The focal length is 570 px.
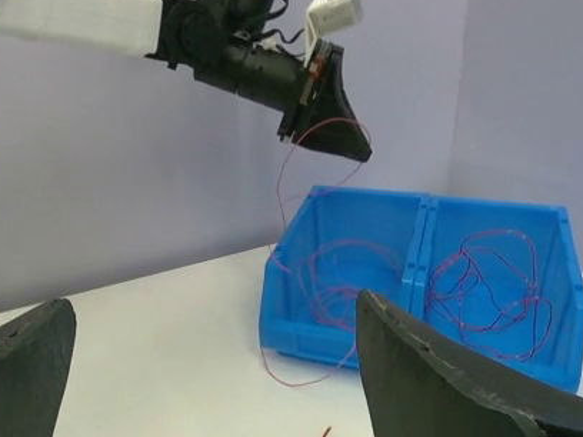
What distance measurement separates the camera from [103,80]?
2.210ft

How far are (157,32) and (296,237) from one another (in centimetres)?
29.4

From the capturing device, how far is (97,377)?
0.603m

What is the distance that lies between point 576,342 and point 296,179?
447mm

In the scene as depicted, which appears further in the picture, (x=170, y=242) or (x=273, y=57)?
(x=170, y=242)

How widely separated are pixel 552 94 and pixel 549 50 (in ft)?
0.182

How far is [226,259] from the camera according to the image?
82.0cm

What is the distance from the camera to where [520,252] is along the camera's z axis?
71.8 cm

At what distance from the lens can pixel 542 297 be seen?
680 millimetres

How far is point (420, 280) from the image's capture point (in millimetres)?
565

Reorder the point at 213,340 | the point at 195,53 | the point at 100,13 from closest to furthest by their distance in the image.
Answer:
the point at 100,13 < the point at 195,53 < the point at 213,340

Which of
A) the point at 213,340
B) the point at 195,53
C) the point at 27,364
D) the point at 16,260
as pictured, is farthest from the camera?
the point at 16,260

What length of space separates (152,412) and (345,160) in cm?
48.3

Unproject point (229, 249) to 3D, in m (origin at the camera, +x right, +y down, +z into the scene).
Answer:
(-0.096, 0.047, 0.855)

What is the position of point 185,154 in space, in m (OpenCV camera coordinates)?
(-0.146, -0.086, 0.761)

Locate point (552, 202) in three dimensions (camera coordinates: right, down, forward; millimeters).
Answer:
(351, -22, 803)

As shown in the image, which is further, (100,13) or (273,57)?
(273,57)

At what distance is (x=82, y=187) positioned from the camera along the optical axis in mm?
719

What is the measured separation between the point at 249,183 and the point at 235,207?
0.137 ft

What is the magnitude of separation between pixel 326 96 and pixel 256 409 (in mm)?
321

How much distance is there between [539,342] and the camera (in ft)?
2.079

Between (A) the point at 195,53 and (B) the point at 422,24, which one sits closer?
(A) the point at 195,53

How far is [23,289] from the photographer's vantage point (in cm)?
74.0
